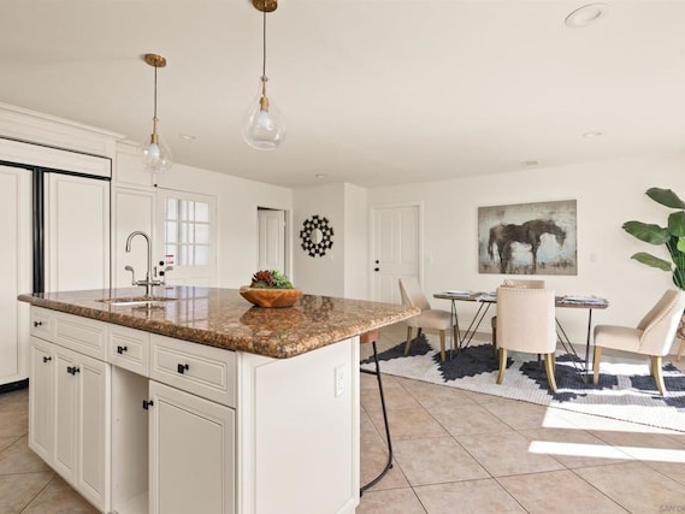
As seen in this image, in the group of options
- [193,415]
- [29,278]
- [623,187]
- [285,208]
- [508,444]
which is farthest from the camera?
[285,208]

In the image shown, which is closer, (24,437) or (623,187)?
(24,437)

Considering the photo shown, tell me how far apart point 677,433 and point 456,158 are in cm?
326

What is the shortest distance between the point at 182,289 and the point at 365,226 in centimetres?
427

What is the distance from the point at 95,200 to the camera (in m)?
3.62

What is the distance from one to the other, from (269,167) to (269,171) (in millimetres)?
206

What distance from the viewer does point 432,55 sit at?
228 centimetres

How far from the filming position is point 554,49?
2.22 m

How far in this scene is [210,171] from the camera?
5.26m

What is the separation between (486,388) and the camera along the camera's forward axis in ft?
10.9

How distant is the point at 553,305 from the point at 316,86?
8.24ft

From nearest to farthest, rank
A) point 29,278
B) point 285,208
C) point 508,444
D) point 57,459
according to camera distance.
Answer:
point 57,459
point 508,444
point 29,278
point 285,208

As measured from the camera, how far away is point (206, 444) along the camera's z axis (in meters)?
1.22

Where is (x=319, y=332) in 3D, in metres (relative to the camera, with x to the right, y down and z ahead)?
(-0.07, 0.23, 1.18)

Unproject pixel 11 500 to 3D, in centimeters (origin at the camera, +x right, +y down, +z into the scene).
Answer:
(-158, 116, 180)

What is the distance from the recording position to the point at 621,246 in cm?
473

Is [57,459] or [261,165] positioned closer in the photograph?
[57,459]

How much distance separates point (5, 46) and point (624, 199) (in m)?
5.91

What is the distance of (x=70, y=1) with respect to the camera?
1.78 metres

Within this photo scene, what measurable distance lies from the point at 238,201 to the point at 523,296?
4091 millimetres

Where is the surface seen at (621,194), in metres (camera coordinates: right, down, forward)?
(3.37, -0.76, 4.71)

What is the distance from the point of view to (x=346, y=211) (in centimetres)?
611

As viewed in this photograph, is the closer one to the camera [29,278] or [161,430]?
[161,430]
